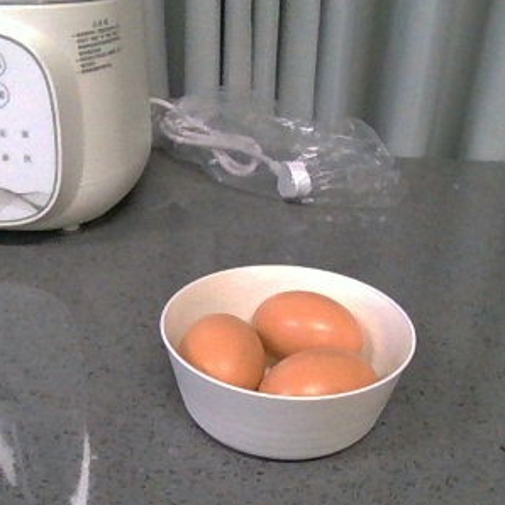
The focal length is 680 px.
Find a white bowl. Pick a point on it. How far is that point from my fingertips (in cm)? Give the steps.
Where the fingertips would meet: at (252, 471), depth ~ 10.0 cm
White bowl: at (268, 426), depth ~ 28.1 cm
Ahead = object depth - fingertip depth = 28.1 - 10.0 = 18.1 cm
Right of the fingertips ~ 2.1 cm
Down from the fingertips ~ 2.2 cm
Distance = sqrt(ahead**2 + right**2 + down**2) = sqrt(18.1**2 + 2.1**2 + 2.2**2) = 18.4 cm
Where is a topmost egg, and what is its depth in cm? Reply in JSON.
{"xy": [294, 321], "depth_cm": 33.3}
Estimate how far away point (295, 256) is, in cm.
49.2
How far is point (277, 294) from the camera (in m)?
0.353
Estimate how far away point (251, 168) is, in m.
0.605
